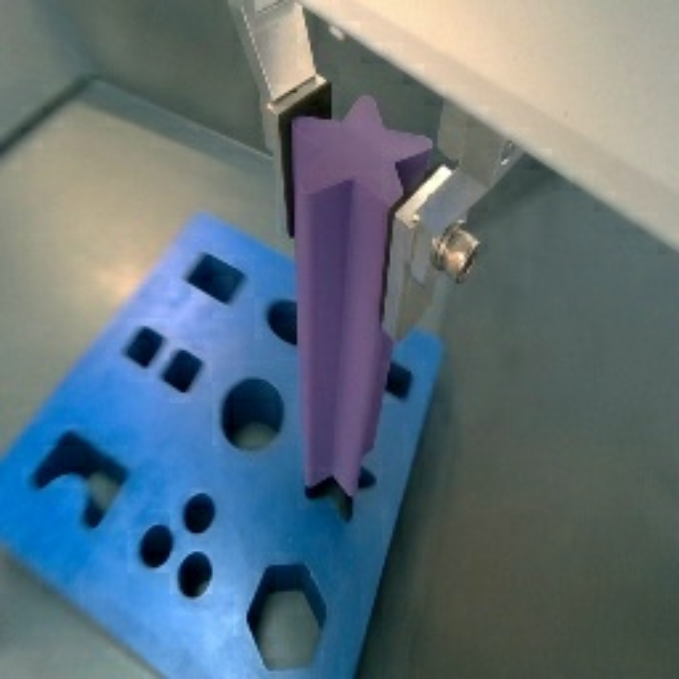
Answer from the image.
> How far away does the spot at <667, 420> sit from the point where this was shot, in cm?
21.1
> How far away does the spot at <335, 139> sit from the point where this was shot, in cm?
12.5
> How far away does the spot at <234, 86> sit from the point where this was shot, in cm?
47.1
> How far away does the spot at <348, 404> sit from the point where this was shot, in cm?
17.0
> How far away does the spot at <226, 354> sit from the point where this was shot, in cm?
29.9
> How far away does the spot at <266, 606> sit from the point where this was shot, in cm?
27.0
